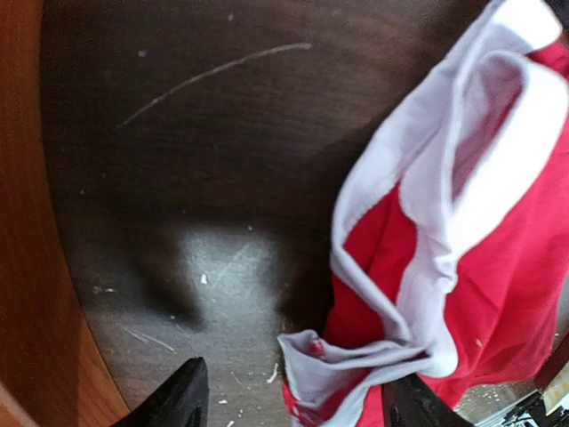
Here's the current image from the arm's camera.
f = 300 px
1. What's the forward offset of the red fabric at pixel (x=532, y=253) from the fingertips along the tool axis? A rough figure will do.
3 cm
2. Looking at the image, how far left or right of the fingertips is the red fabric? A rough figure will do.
Right by 11 cm
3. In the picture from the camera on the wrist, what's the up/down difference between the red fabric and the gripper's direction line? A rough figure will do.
Up by 3 cm
